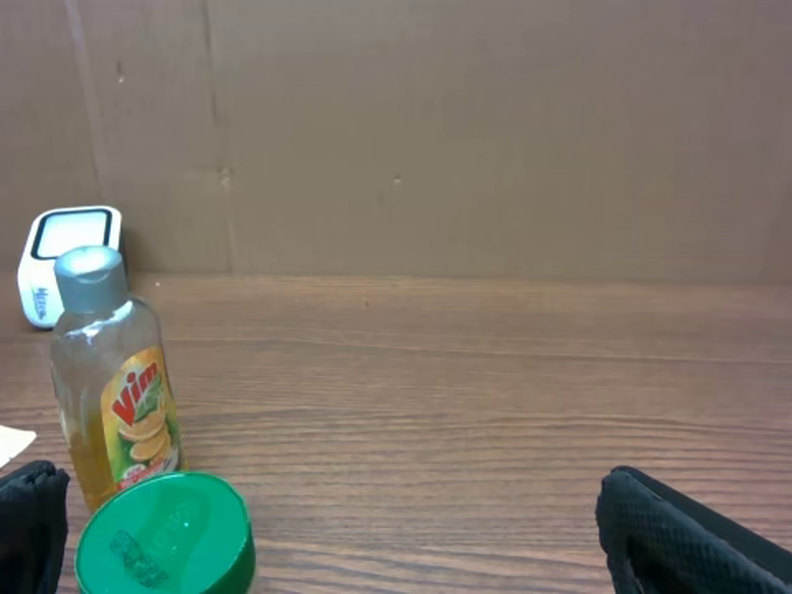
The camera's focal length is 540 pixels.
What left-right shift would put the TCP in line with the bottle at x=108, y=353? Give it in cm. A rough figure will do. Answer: 12cm left
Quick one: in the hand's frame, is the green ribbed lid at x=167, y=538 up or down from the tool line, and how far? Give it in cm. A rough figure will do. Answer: 10cm down
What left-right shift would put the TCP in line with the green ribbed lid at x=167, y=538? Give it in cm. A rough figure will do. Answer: 7cm left
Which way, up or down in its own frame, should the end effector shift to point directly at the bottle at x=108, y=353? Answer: down
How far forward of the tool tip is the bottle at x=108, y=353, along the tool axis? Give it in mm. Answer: ~153mm
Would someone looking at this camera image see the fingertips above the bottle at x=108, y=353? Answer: no
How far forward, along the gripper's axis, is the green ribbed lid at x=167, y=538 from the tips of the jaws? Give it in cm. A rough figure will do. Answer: ~8cm
